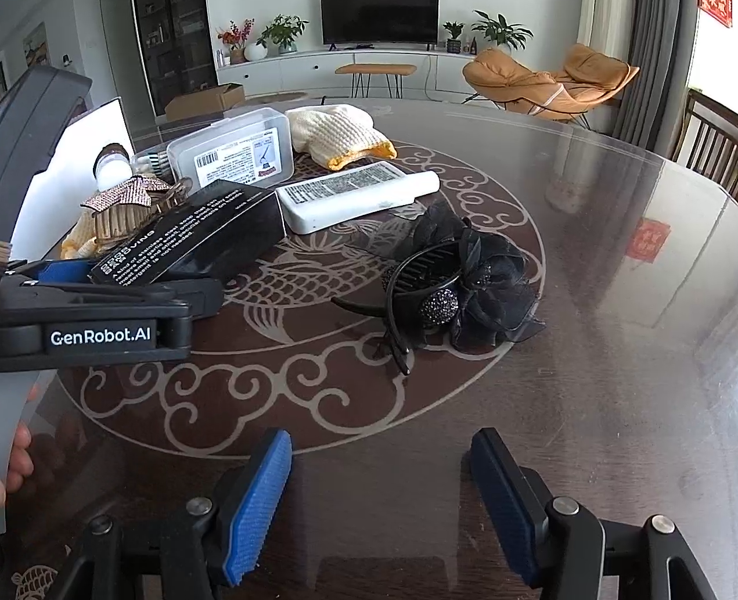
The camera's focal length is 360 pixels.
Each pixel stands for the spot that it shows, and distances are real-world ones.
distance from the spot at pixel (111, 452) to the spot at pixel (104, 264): 0.10 meters
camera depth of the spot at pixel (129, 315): 0.10 meters
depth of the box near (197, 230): 0.17 meters
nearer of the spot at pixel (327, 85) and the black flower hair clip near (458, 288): the black flower hair clip near (458, 288)
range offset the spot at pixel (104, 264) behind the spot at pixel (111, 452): 0.04 meters
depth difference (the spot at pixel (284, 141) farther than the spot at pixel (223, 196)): 0.06 meters
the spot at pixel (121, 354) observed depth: 0.10 meters
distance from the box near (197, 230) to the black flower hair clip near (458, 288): 0.13 meters
